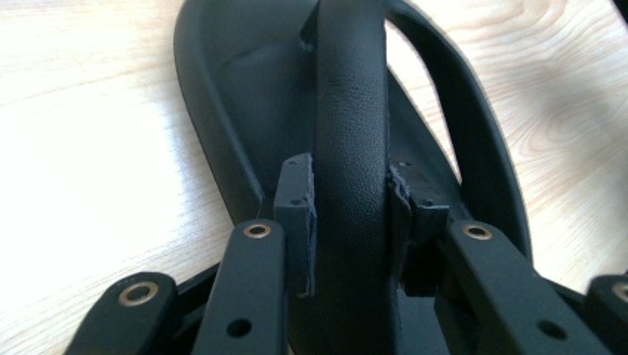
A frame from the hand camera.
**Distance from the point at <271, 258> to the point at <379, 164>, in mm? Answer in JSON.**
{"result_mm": 50}

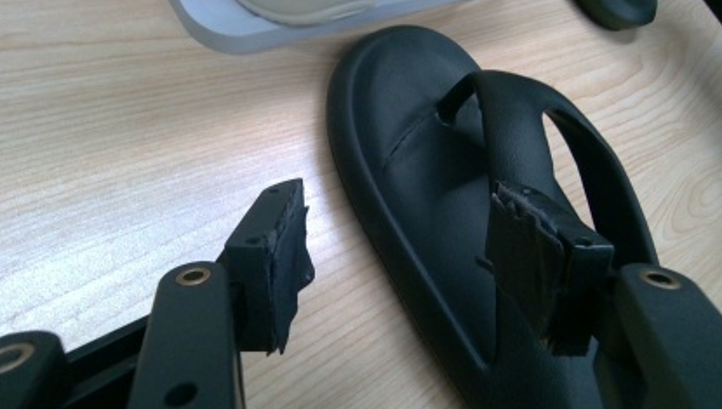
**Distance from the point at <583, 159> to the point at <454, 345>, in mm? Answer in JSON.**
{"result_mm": 109}

